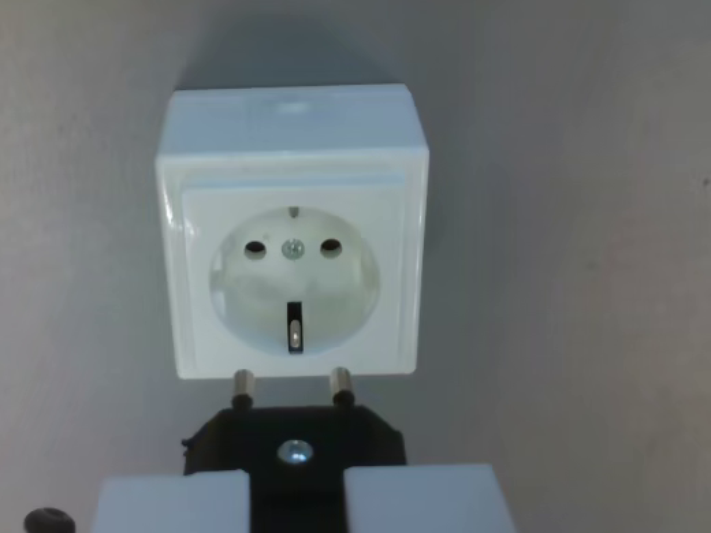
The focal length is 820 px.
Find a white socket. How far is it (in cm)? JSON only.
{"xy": [293, 187], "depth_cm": 18.4}
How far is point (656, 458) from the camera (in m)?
0.284
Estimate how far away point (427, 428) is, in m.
0.278
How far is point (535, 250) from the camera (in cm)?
24.6
